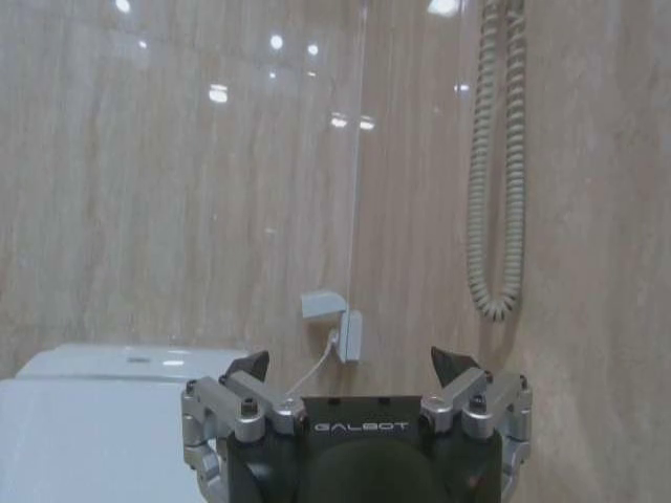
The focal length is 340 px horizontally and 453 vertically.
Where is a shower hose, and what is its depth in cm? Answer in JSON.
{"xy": [495, 308], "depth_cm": 32.4}
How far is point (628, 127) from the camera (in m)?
0.24
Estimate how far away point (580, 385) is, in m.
0.27
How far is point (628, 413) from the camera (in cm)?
23.3
